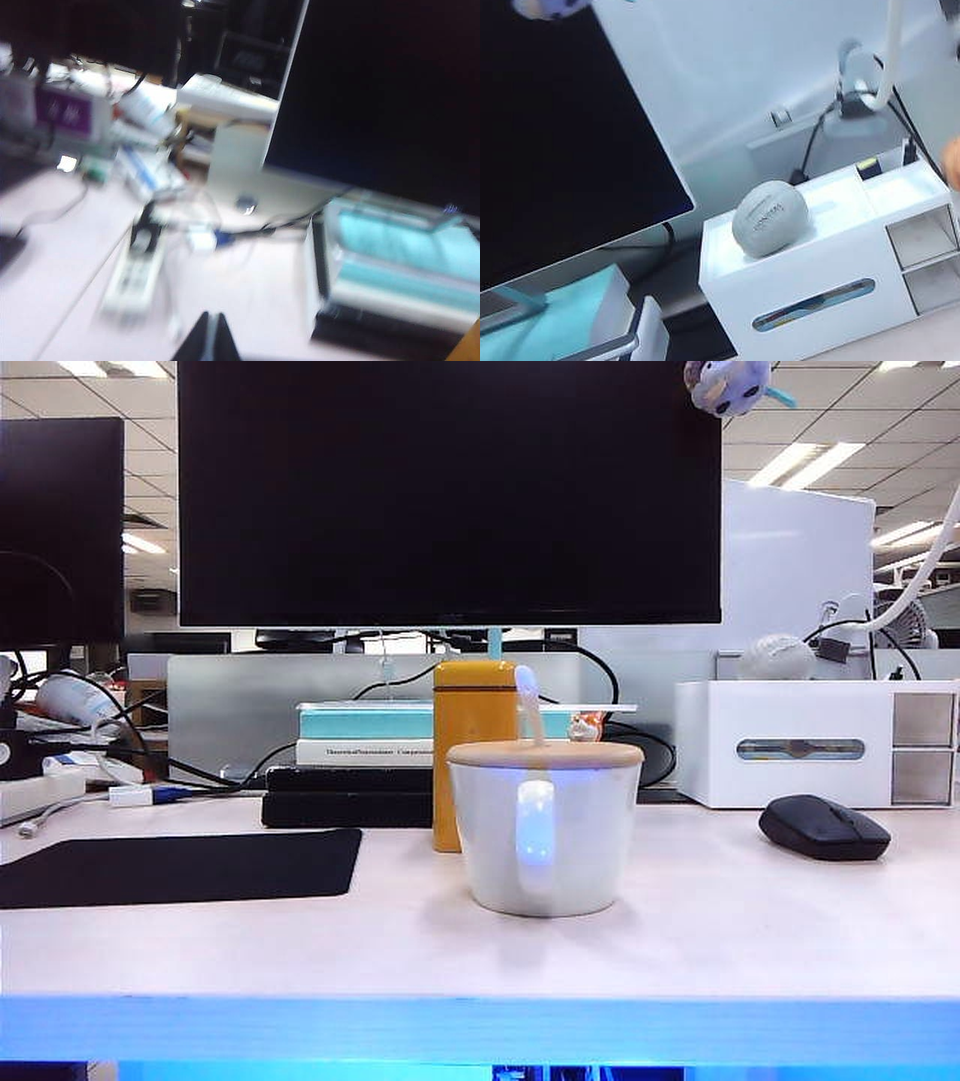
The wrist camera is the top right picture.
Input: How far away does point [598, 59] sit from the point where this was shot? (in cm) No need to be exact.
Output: It's about 45 centimetres away.
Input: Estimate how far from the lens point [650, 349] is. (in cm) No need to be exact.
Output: Maybe 63 centimetres.
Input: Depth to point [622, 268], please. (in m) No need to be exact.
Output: Looks like 0.73 metres.
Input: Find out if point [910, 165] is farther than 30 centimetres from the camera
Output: Yes
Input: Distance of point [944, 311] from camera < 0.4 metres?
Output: No
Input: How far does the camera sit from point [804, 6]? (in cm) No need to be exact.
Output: Estimated at 71 centimetres.
